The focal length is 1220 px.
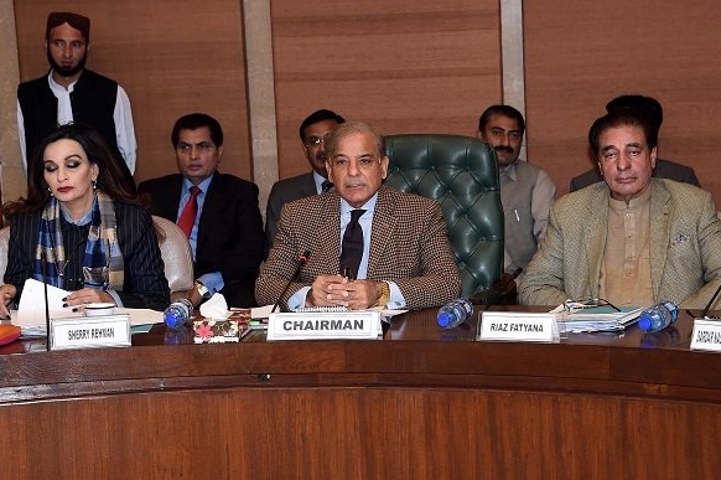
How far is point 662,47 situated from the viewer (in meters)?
5.39

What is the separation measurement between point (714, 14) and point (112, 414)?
3699 mm

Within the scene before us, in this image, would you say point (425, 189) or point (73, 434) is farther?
point (425, 189)

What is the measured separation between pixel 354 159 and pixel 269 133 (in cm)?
235

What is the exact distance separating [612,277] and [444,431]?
1126 mm

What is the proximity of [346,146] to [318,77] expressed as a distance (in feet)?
7.53

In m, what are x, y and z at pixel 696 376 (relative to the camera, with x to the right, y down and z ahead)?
(0.63, 0.25, 2.27)

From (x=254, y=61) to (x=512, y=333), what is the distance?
346cm

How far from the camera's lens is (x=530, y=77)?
5.51 m

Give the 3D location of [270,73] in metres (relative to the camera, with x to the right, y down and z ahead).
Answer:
(-0.42, -0.78, 5.69)

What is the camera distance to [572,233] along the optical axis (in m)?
3.44

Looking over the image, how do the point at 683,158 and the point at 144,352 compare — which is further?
the point at 683,158

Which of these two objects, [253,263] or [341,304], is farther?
[253,263]

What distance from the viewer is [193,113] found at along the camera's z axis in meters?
5.56

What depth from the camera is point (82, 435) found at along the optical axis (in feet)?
8.45

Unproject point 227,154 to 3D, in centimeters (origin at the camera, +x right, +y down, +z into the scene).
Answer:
(-64, -41, 580)

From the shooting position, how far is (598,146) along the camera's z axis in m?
3.41

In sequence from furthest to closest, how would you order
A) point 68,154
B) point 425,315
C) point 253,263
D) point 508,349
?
point 253,263, point 68,154, point 425,315, point 508,349

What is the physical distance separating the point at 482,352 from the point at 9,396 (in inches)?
39.2

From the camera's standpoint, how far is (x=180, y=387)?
2593 millimetres

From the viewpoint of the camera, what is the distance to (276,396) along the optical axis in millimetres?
2575

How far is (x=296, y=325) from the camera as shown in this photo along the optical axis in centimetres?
259

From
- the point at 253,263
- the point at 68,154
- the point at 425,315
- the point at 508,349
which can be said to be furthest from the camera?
the point at 253,263
